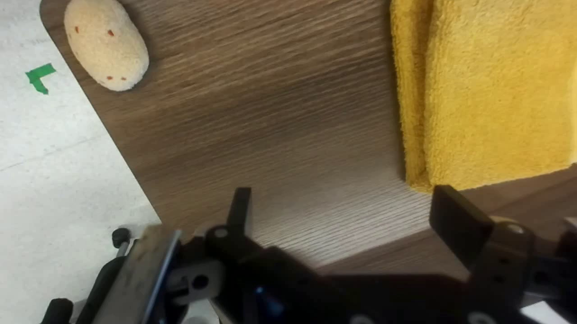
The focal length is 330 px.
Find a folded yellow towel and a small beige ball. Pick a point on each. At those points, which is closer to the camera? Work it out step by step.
Folded yellow towel: pixel (500, 95), depth ≈ 23.8 cm
Small beige ball: pixel (108, 45), depth ≈ 18.9 cm
Comparison: 18.9 < 23.8
Closer to the camera: small beige ball
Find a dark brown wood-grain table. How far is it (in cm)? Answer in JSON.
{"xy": [270, 148], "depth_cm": 26.1}
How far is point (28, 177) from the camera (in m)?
0.93
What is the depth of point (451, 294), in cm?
8.6
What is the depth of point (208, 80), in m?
0.23
